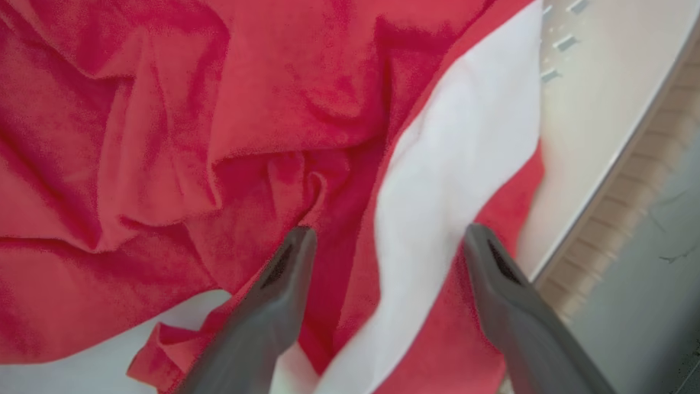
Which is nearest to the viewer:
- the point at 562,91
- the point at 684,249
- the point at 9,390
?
the point at 562,91

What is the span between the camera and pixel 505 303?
0.245 ft

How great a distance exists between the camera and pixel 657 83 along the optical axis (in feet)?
0.30

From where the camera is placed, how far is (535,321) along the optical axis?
0.227ft

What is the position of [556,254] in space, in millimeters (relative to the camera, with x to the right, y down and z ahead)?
(59, 16, 101)

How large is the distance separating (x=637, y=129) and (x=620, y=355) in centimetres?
30.1

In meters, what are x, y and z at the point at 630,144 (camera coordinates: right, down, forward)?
(0.077, -0.014, 0.095)

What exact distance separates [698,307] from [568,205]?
13.00 inches

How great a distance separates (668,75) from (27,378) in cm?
24.1

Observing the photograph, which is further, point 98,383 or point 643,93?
point 98,383

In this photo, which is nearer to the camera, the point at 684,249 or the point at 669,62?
the point at 669,62

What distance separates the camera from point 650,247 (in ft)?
0.90

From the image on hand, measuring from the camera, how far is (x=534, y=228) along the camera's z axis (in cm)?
10.6

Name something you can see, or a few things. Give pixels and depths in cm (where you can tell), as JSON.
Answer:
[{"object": "basket", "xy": [663, 136], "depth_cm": 8.8}, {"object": "clothing", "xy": [121, 106]}]

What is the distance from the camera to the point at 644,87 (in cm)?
9.6

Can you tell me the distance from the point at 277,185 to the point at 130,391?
109mm

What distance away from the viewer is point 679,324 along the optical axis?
300 mm

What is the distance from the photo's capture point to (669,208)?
0.876 ft
